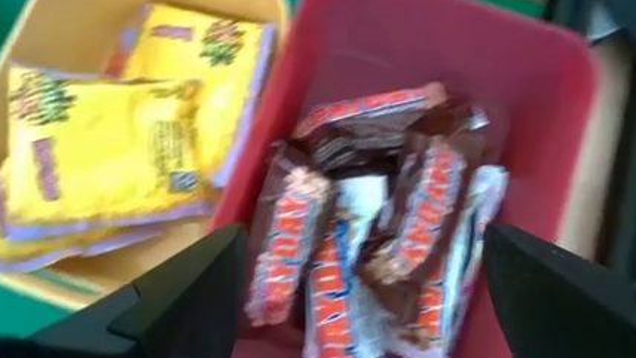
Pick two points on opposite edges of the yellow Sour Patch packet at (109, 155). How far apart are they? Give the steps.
Real span ~ 6.0 cm
Edge pixels: (109, 83), (109, 225)
Span in pixels = 225 - 83 = 142 px
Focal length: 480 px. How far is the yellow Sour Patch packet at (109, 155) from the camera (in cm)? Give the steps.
Distance from the camera = focal length * real span / span in pixels = 480 * 6.0 / 142 = 20.3 cm
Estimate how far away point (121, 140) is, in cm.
20.6
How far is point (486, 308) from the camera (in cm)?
21.2
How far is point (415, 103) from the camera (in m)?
0.230
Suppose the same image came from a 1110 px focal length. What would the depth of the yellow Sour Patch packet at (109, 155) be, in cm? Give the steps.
Distance from the camera = focal length * real span / span in pixels = 1110 * 6.0 / 142 = 46.9 cm
